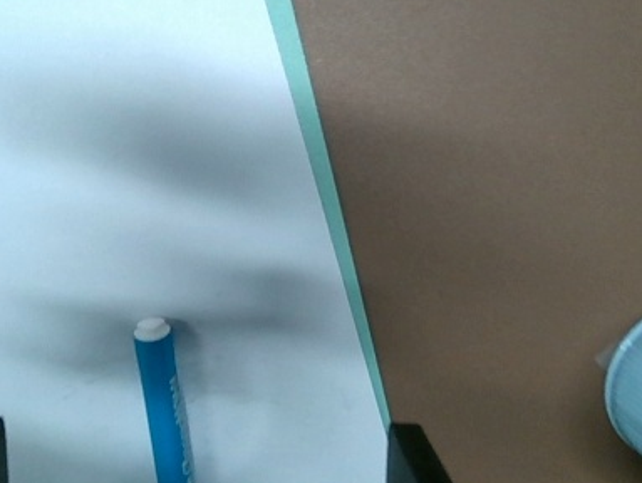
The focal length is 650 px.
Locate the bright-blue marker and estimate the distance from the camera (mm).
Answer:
(166, 453), 273 mm

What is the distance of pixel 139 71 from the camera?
24.7 cm

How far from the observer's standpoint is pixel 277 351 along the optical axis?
28.6cm

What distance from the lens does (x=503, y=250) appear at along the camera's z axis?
290mm

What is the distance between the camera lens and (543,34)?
0.881 ft

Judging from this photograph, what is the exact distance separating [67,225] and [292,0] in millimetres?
129

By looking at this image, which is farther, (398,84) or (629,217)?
(629,217)

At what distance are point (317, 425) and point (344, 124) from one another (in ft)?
0.440

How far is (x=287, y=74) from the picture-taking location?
25.7cm

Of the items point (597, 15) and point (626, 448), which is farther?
point (626, 448)

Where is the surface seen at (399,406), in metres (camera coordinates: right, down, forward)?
(0.034, 0.074, 0.303)

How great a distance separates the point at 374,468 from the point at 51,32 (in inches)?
9.27

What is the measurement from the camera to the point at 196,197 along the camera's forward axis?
263 millimetres

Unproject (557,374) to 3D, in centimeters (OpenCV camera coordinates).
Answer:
(10.5, 5.9, 31.0)

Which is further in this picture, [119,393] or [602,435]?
[602,435]

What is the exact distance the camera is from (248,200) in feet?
0.876

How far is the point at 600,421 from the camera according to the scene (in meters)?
0.319

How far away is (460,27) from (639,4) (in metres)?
0.074
